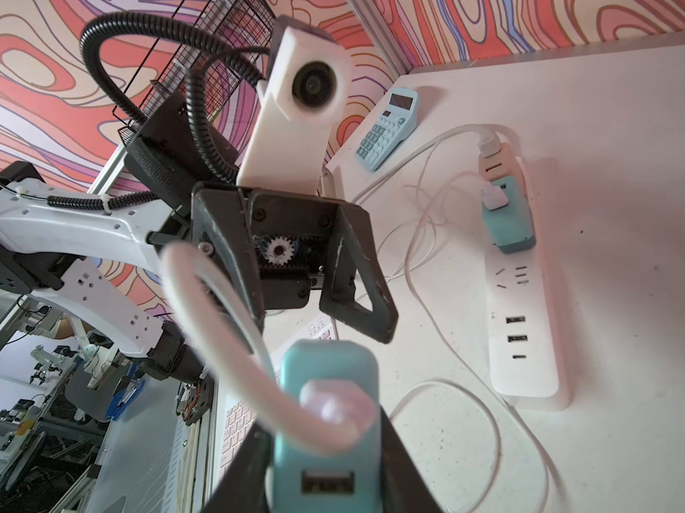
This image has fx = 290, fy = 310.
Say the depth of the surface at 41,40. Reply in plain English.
Looks like 517 millimetres.
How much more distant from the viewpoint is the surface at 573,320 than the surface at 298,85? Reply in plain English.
Depth difference is 83 millimetres.
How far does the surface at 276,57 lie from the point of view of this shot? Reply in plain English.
Estimated at 143 millimetres.
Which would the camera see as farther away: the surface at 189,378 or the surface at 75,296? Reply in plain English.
the surface at 189,378
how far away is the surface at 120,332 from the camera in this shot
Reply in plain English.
Roughly 431 millimetres from the viewpoint.
